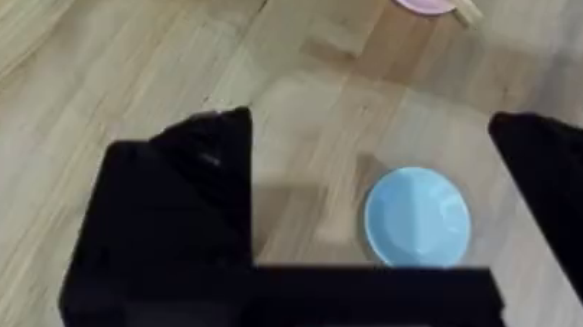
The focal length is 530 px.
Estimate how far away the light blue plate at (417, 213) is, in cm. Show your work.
Actual size ≈ 7.9 cm
Opposite edges: (364, 216), (469, 216)
Size in pixels = 469 − 364 = 105 px
Depth = focal length × actual size ÷ size in pixels = 530 × 7.9 ÷ 105 = 39.9 cm
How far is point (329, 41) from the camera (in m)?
0.436
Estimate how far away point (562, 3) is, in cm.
45.9
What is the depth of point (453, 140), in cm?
41.8
